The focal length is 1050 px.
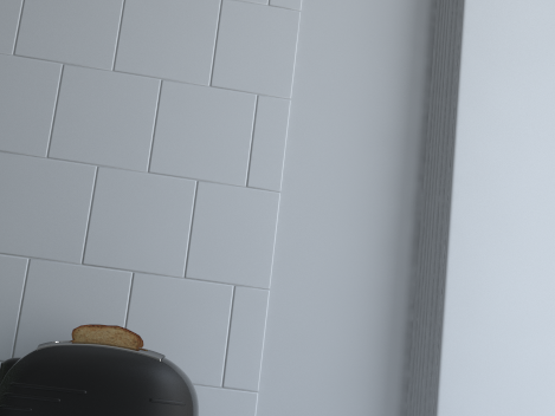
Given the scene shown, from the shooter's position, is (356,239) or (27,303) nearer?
(27,303)

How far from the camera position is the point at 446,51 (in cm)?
183

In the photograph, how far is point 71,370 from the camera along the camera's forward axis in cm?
145

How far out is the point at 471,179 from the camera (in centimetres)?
175

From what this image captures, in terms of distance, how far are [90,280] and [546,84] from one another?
0.84m

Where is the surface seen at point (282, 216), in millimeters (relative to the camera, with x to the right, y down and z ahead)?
(8, 15, 1777)

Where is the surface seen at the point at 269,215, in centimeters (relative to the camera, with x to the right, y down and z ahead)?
(-1, 1, 177)

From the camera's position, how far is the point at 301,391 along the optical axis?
1.73 m

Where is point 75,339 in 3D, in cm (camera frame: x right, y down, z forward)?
(-29, 19, 151)

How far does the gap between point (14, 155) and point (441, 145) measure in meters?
0.72

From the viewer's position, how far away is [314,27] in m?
1.86

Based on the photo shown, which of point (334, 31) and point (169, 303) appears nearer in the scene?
point (169, 303)

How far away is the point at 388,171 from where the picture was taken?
1826 mm

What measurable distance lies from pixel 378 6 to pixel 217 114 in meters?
0.36

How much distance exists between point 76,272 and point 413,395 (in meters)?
0.58

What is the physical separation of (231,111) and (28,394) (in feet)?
1.99

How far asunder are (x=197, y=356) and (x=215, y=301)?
93mm

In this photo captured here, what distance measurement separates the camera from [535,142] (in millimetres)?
1786

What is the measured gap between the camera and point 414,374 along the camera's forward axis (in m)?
1.74

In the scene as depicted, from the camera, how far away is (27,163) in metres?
1.72
